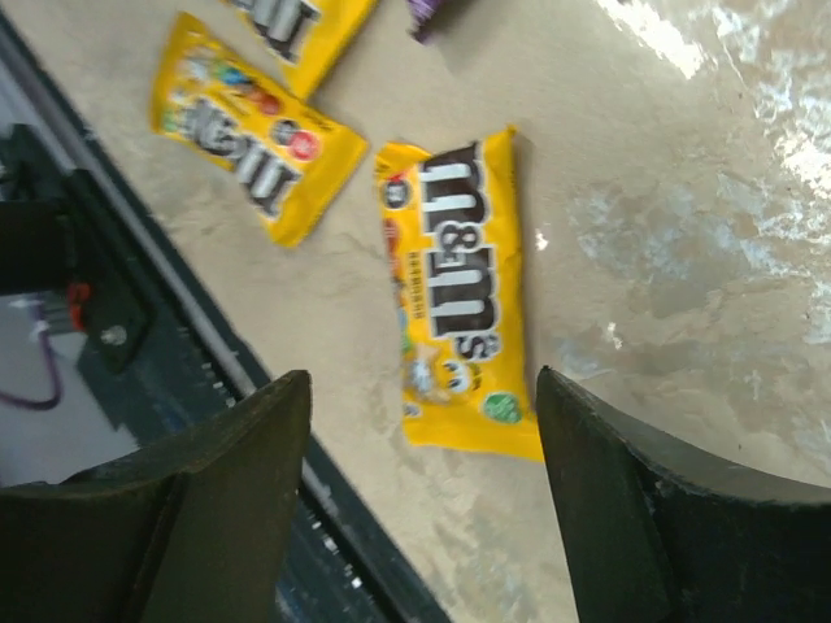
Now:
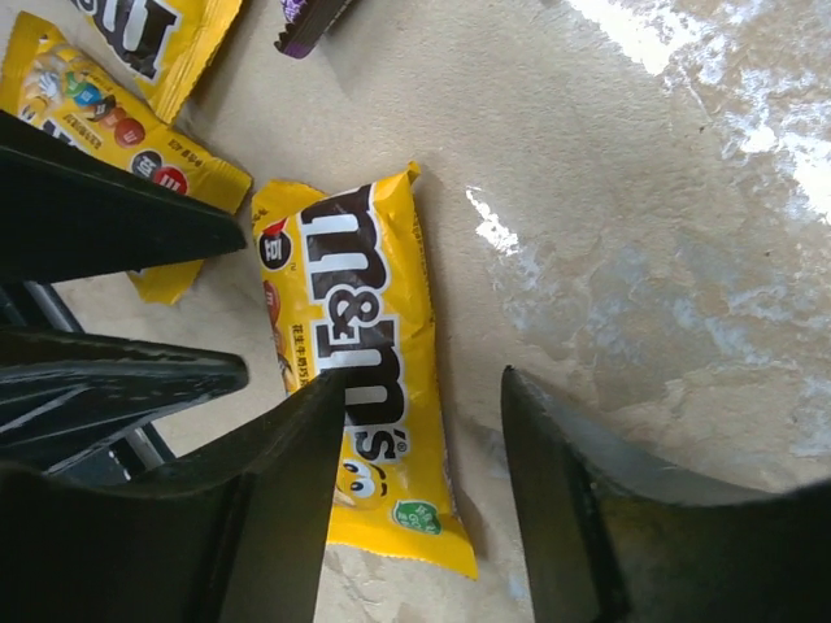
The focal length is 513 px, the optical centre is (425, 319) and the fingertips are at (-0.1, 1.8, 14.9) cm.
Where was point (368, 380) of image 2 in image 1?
[468, 295]
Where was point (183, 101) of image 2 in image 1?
[317, 81]
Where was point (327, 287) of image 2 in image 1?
[437, 222]
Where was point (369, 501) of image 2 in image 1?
[463, 395]
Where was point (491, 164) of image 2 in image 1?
[572, 126]
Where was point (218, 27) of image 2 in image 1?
[351, 23]
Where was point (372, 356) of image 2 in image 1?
[472, 275]
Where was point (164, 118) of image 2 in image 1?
[298, 95]
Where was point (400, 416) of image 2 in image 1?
[493, 324]
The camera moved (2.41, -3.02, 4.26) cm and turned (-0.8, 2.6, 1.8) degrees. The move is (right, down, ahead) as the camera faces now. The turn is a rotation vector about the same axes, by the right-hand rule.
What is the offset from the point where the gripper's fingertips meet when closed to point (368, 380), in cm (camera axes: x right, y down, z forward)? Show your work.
In image 1: (468, 295)
Lens distortion: small
With the camera's turn undone = (468, 295) rotated by (0.8, -2.6, -1.8) degrees = (444, 287)
Shift in y = 287 - 380 = -93 px
Pixels from centre = 287 - 319 = -32 px
Depth = (focal length * move down - pixels from centre * move ahead) / shift = (513 * (-3.02) - (-32) * 4.26) / (-93) = (-1549.26 - (-136.32)) / (-93) = -1412.94 / (-93) = 15.2 cm
Right of the camera = (x - centre x) * depth / focal length = (368 - 425) * 15.2 / 513 = -1.7 cm
Down from the camera = (y - centre y) * depth / focal length = (380 - 319) * 15.2 / 513 = 1.8 cm
From the fingertips = (right, down, depth) - fingertips = (-1.7, 1.8, 15.2) - (-0.1, 1.8, 14.9) = (-1.6, 0.0, 0.3) cm
Would the fingertips close on that exact spot? yes
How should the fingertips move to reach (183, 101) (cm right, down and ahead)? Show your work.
In image 1: (317, 81)
Lens distortion: small
With the camera's turn undone = (317, 81) rotated by (0.8, -2.6, -1.8) degrees = (284, 73)
Shift in x = 284 - 183 = 101 px
Pixels from centre = 284 - 425 = -141 px
Depth = (focal length * move right - pixels from centre * move ahead) / shift = (513 * 2.41 - (-141) * 4.26) / 101 = (1236.33 - (-600.66)) / 101 = 1836.99 / 101 = 18.2 cm
Right of the camera = (x - centre x) * depth / focal length = (183 - 425) * 18.2 / 513 = -8.6 cm
Down from the camera = (y - centre y) * depth / focal length = (101 - 319) * 18.2 / 513 = -7.7 cm
From the fingertips = (right, down, depth) - fingertips = (-8.6, -7.7, 18.2) - (-0.1, 1.8, 14.9) = (-8.5, -9.5, 3.3) cm
Would the fingertips close on that exact spot? no
